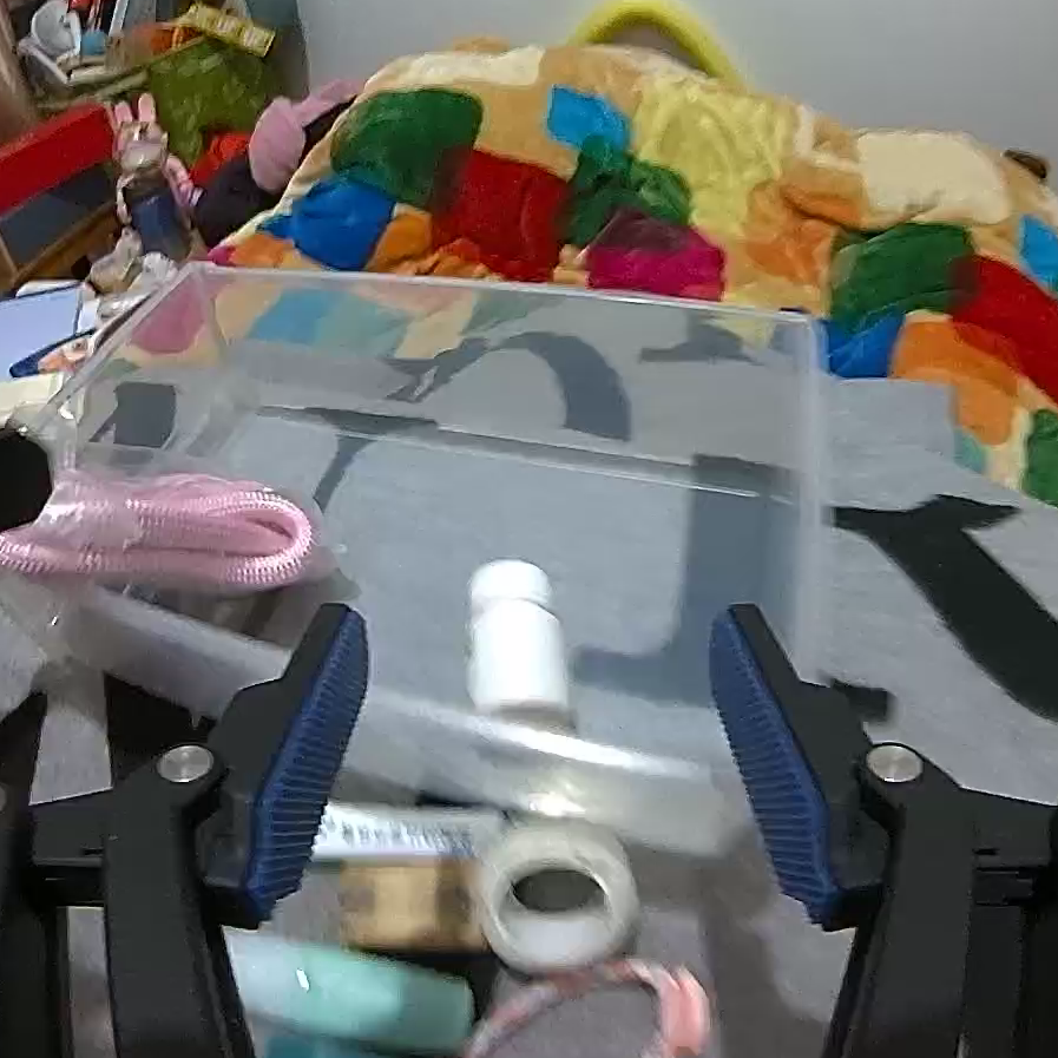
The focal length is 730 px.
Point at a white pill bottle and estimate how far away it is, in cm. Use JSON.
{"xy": [514, 630], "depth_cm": 20.3}
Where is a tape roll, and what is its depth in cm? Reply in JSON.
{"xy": [560, 893], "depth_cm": 16.3}
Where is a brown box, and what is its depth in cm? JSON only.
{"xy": [411, 907], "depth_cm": 16.1}
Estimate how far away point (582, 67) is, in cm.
75.1
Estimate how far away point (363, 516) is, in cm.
27.6
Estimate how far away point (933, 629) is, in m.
0.217
